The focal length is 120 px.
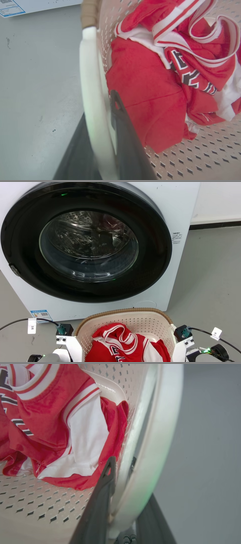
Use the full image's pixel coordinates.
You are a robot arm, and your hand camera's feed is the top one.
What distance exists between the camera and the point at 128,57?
7.66 inches

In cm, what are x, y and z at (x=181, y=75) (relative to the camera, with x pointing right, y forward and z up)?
(9.3, 19.5, 2.2)

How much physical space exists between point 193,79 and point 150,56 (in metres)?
0.07

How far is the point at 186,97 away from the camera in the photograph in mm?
214

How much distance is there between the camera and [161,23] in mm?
171

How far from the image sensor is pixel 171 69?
0.21 m

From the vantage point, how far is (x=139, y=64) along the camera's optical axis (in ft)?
0.67

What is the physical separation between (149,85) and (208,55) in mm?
99

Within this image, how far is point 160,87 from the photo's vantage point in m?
0.20

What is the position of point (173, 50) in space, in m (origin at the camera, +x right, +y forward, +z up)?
(0.080, 0.191, 0.060)

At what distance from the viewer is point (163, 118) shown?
0.20 meters

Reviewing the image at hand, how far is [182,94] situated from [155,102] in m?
0.05

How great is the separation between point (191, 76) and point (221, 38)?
0.07 m

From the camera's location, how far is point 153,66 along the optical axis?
0.681 ft

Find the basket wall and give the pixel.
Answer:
(199, 155)
